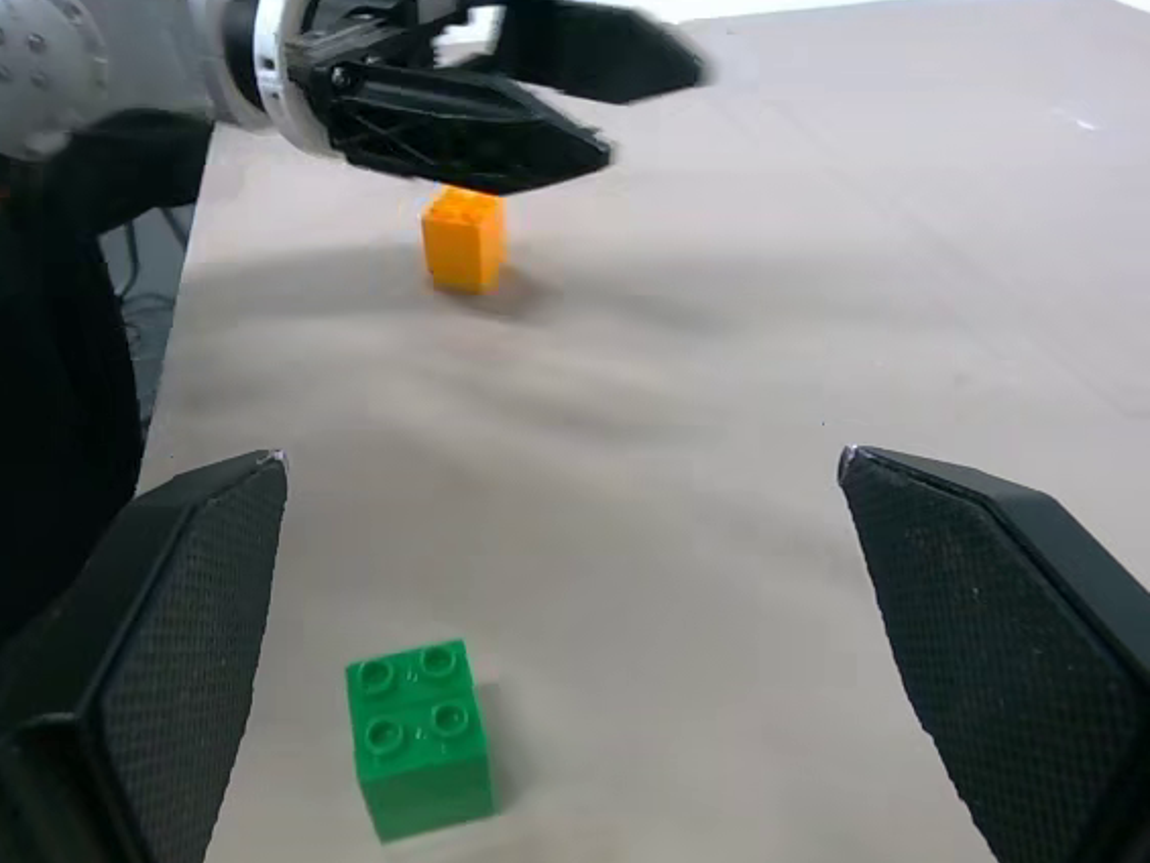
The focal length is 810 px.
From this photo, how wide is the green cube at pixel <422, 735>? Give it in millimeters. 30 mm.
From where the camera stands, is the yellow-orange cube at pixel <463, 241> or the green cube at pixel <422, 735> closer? The green cube.
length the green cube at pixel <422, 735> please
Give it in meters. 0.044 m.
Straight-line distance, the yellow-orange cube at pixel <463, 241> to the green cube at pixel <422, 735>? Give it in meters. 0.233 m.
